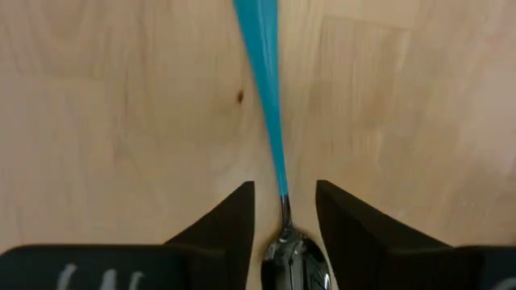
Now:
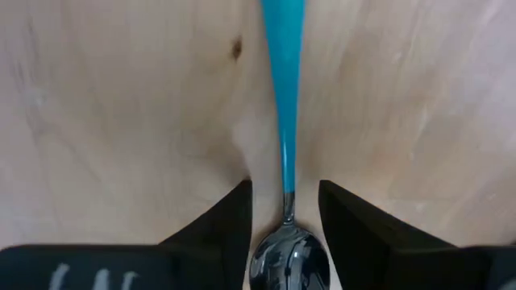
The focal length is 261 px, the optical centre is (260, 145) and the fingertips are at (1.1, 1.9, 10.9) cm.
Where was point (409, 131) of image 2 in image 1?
[369, 147]
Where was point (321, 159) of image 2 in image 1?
[307, 173]
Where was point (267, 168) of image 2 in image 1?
[266, 180]
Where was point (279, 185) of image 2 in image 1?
[277, 193]
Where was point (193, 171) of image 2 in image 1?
[216, 185]
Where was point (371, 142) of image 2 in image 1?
[342, 157]
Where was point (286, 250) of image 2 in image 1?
[290, 250]
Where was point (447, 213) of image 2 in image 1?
[429, 220]
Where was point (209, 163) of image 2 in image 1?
[226, 179]
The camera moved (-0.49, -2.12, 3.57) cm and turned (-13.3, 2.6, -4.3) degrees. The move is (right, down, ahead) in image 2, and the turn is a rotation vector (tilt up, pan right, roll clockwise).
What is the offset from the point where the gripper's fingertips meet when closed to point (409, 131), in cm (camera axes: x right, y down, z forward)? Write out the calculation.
In image 1: (369, 147)
Lens distortion: small
With the camera's turn undone = (369, 147) rotated by (13.3, -2.6, 4.3) degrees = (359, 94)
Parallax in x = 359 − 409 = -50 px
Pixels from centre = 359 − 260 = 99 px
Depth = (focal length × move right − pixels from centre × move ahead) / parallax = (261 × (-0.49) − 99 × 3.57) / (-50) = (-127.89 − 353.43) / (-50) = -481.32 / (-50) = 9.6 cm
Right of the camera = (x − centre x) × depth / focal length = (409 − 260) × 9.6 / 261 = 5.5 cm
Down from the camera = (y − centre y) × depth / focal length = (131 − 145) × 9.6 / 261 = -0.5 cm
Offset = (right, down, depth) − fingertips = (5.5, -0.5, 9.6) − (1.1, 1.9, 10.9) = (4.4, -2.4, -1.3) cm
Between the fingers? no
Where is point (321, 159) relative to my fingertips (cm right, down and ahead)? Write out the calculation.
In image 1: (307, 173)
Lens distortion: small
With the camera's turn undone = (307, 173) rotated by (13.3, -2.6, 4.3) degrees = (295, 115)
Parallax in y = 115 − 159 = -44 px
Pixels from centre = 115 − 145 = -30 px
Depth = (focal length × move down − pixels from centre × move ahead) / parallax = (261 × (-2.12) − (-30) × 3.57) / (-44) = (-553.32 − (-107.1)) / (-44) = -446.22 / (-44) = 10.1 cm
Right of the camera = (x − centre x) × depth / focal length = (321 − 260) × 10.1 / 261 = 2.4 cm
Down from the camera = (y − centre y) × depth / focal length = (159 − 145) × 10.1 / 261 = 0.5 cm
Offset = (right, down, depth) − fingertips = (2.4, 0.5, 10.1) − (1.1, 1.9, 10.9) = (1.3, -1.4, -0.8) cm
Between the fingers? maybe
